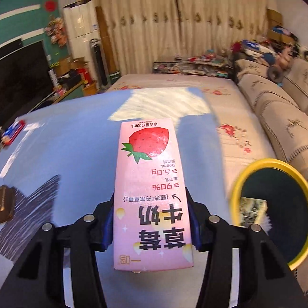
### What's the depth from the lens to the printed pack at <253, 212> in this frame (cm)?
It's roughly 25.9 centimeters from the lens.

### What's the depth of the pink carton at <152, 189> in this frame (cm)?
It's roughly 9.0 centimeters from the lens.

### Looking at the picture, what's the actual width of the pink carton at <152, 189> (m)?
That'd be about 0.045 meters.

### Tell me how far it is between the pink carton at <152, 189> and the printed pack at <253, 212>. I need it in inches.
Around 12.3 inches, point to point.

